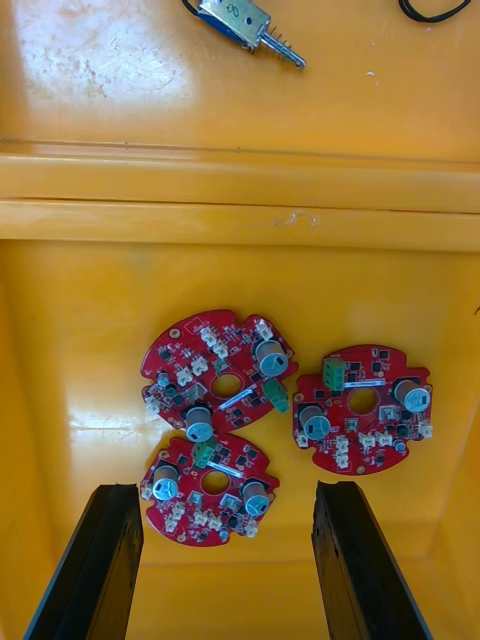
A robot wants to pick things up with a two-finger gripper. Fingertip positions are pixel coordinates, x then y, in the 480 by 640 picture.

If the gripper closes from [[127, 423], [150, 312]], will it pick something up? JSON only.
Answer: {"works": false, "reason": "slips"}

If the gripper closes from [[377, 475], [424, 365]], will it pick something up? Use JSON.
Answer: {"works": false, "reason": "off_balance"}

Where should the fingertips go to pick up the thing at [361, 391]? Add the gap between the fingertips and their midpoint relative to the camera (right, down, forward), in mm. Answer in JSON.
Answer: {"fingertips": [[272, 441], [313, 339]], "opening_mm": 77, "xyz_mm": [38, 52, 247]}

